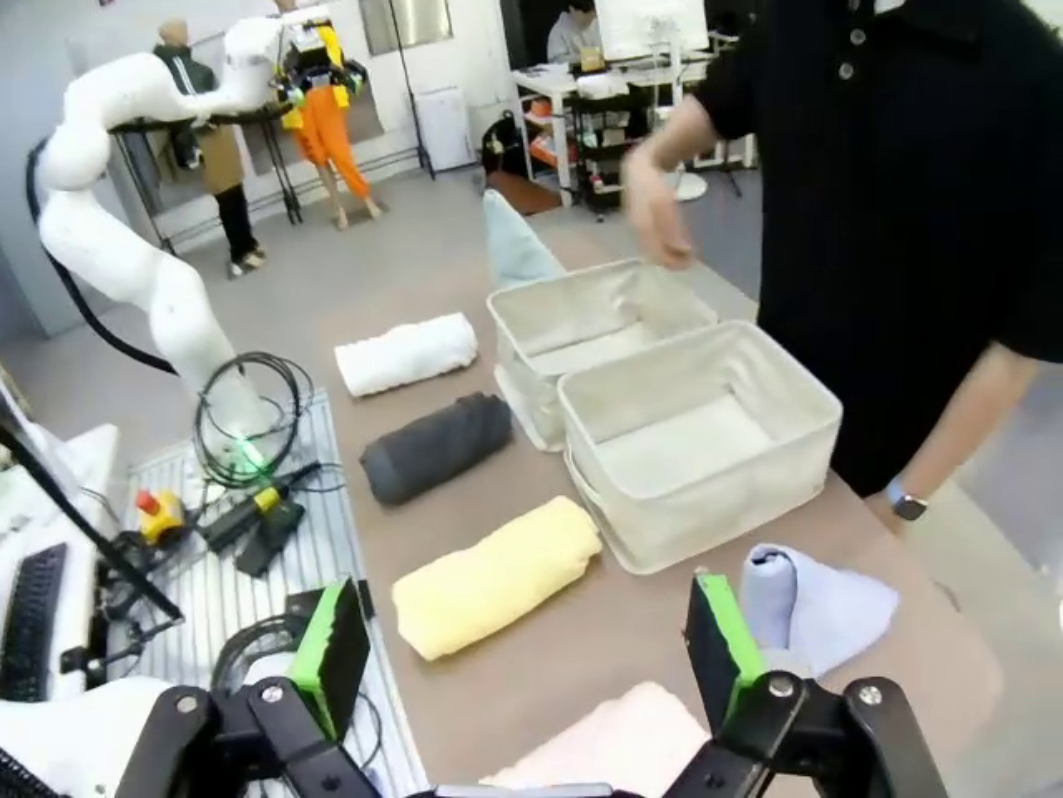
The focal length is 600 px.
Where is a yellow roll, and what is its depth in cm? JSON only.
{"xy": [474, 591], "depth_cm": 60.3}
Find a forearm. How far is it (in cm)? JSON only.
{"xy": [1002, 374], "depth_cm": 51.6}
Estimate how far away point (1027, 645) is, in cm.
122.7
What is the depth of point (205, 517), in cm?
97.2
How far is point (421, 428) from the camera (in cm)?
77.1
